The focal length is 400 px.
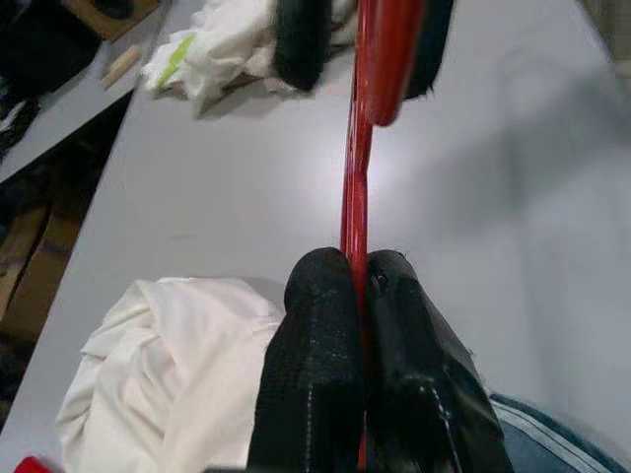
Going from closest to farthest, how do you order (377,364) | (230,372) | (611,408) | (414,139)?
1. (377,364)
2. (611,408)
3. (230,372)
4. (414,139)

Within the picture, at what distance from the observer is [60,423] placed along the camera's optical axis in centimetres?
34.2

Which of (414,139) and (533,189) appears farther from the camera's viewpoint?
(414,139)

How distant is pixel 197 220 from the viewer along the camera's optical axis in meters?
0.467

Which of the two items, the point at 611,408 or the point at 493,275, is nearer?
the point at 611,408

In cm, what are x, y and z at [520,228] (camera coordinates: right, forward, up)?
(13.2, 25.9, 1.0)

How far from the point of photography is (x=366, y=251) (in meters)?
0.088

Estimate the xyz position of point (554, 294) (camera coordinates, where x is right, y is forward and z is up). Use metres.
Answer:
(0.139, 0.233, -0.030)

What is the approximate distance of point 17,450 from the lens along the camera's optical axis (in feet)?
1.550

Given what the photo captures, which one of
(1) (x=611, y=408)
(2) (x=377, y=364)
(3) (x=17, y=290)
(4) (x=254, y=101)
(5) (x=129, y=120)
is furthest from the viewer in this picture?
(3) (x=17, y=290)

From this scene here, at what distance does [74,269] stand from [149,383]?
0.420m

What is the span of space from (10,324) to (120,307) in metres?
0.895

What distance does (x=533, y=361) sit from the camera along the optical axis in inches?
8.85

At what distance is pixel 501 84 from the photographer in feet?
1.040

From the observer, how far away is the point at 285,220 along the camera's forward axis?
0.385 m

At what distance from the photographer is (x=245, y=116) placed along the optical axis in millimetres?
509

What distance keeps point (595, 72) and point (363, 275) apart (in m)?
0.298

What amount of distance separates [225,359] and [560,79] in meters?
0.313

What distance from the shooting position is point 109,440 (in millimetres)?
267

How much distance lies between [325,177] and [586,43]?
0.228 meters

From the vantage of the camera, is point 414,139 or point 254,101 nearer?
point 414,139

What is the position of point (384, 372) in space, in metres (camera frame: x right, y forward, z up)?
(0.010, 0.061, -0.020)

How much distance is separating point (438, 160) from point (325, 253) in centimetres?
26.0
